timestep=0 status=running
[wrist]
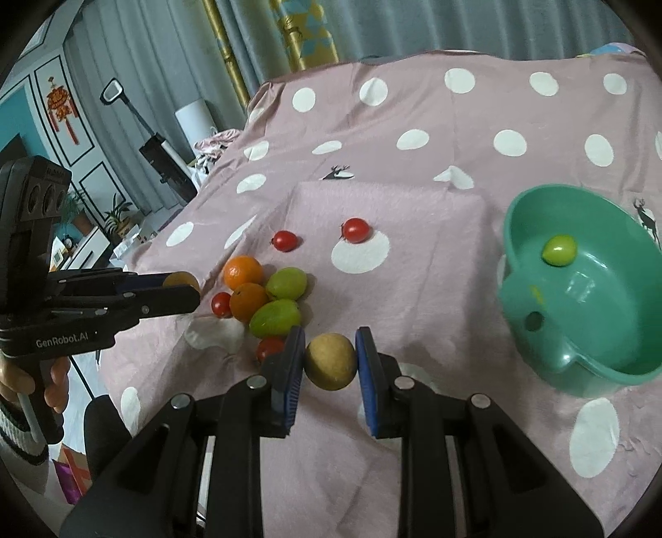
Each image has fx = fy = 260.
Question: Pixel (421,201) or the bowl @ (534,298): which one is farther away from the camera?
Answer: Pixel (421,201)

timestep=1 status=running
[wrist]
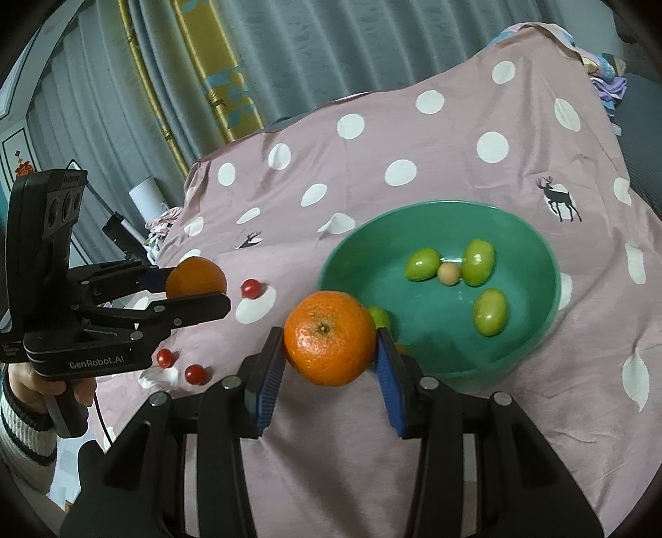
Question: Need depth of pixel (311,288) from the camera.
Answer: 31 centimetres

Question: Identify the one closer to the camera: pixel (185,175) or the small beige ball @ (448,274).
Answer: The small beige ball @ (448,274)

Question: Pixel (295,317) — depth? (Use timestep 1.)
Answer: 11 centimetres

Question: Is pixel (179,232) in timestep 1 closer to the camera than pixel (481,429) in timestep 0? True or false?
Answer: False

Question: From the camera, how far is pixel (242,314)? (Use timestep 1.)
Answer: 35 centimetres

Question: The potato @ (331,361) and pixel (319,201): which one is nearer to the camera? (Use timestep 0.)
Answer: The potato @ (331,361)

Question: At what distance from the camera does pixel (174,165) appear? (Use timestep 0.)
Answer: 116 centimetres

